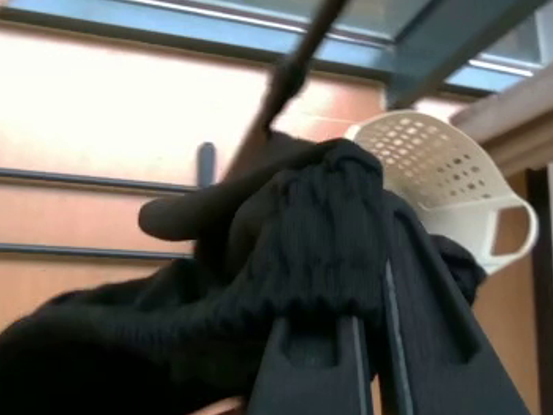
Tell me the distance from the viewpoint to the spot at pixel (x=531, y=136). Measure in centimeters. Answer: 112.4 cm
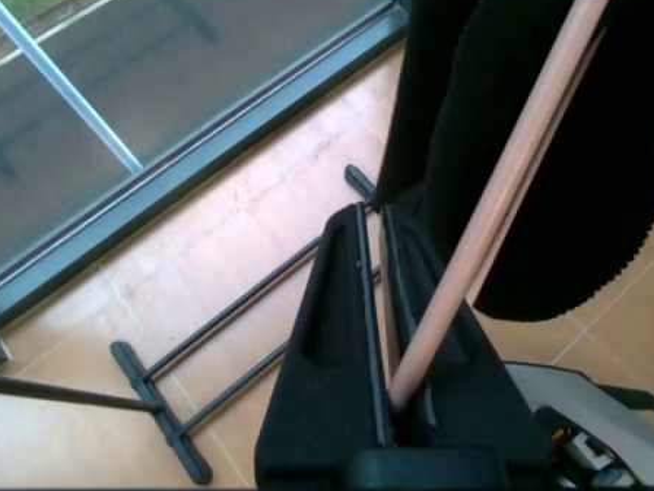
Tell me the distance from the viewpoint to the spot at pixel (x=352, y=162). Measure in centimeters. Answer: 130.8 cm
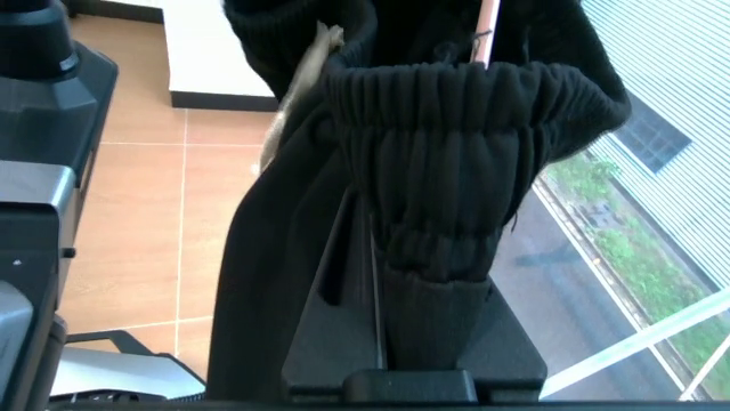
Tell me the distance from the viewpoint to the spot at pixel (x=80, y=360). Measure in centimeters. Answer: 78.8 cm
